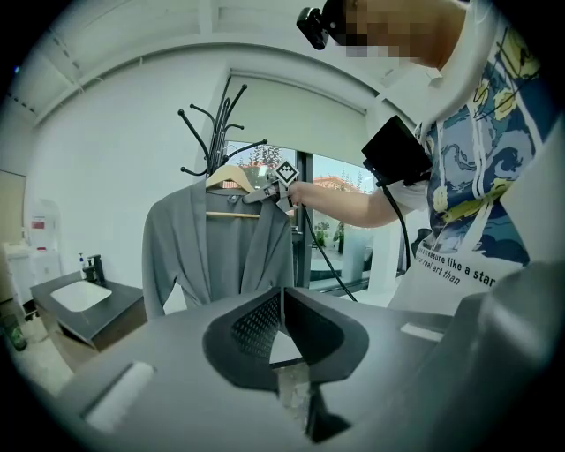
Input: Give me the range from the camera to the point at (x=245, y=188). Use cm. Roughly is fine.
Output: 41 centimetres
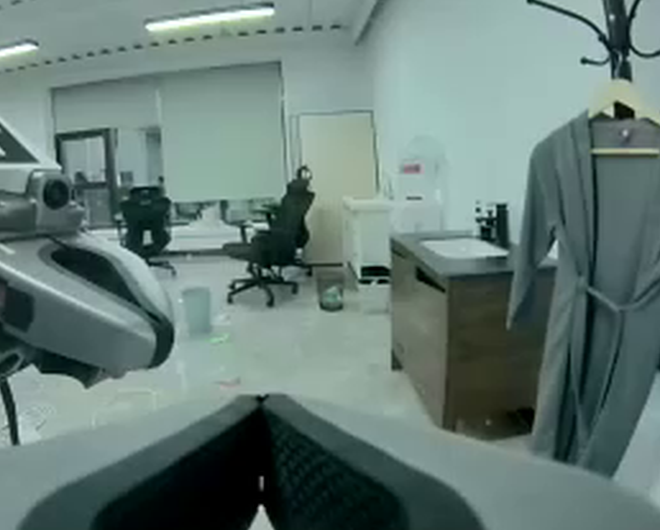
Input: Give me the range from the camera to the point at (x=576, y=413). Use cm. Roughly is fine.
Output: 89 centimetres
